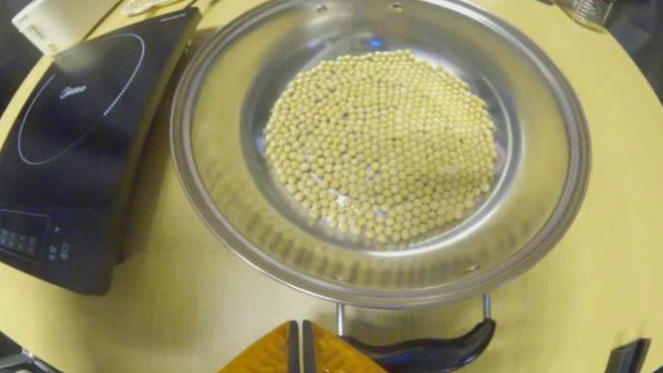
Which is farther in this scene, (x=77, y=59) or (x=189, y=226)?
(x=77, y=59)

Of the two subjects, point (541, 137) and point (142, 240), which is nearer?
point (541, 137)

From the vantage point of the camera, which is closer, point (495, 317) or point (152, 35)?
point (495, 317)

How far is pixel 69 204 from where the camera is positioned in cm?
18.4

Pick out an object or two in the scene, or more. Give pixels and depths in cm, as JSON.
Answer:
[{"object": "cooktop", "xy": [69, 157], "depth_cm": 20.0}, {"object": "pot", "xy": [224, 167], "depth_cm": 20.3}]

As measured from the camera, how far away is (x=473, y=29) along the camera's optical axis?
0.225m

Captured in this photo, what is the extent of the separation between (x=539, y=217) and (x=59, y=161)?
0.380 m

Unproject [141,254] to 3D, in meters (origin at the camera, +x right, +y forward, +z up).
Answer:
(-0.159, 0.219, -0.064)

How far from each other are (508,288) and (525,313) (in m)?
0.028

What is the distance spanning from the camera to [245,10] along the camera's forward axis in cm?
35.8

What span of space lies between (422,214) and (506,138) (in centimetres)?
10.6

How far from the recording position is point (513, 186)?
0.204 m

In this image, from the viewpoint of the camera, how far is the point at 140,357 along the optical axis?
0.600 feet

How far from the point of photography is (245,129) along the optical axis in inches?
9.42

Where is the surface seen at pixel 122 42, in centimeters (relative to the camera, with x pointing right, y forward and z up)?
(-23.5, 26.2, 19.7)

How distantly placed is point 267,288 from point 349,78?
8.32 inches

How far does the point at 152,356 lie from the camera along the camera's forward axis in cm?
18.4

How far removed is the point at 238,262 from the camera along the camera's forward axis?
21.4 cm
